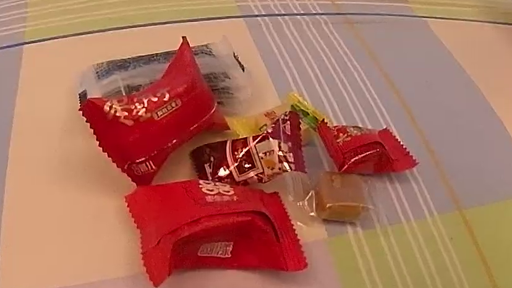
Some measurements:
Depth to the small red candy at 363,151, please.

roughly 21 centimeters

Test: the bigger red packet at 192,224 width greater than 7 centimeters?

no

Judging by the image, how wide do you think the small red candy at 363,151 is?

roughly 2 centimeters

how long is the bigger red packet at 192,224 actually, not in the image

roughly 6 centimeters

